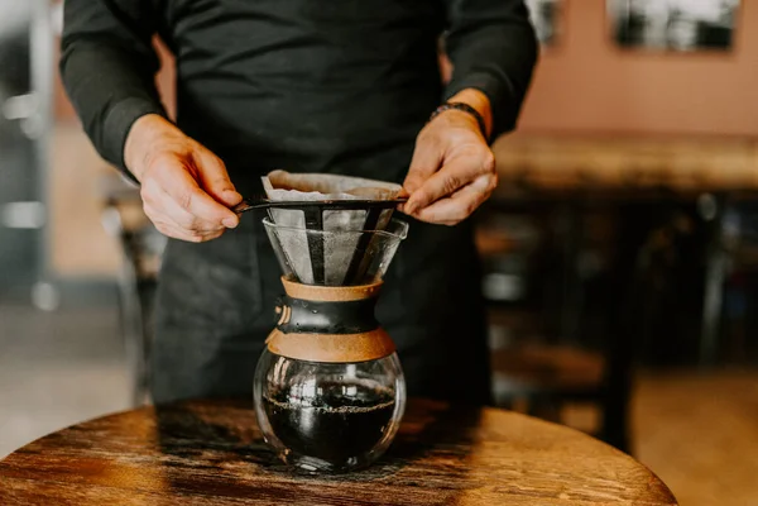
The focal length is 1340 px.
The real-world distance between the spot at (x=370, y=147) and the chemex coffee maker at (x=330, y=323) is approximately 0.35 meters.
Looking at the spot at (x=370, y=147) and the chemex coffee maker, the camera sits closer to the chemex coffee maker.
When the spot at (x=439, y=213) and the spot at (x=508, y=3) are compared by camera distance, the farther is the spot at (x=508, y=3).
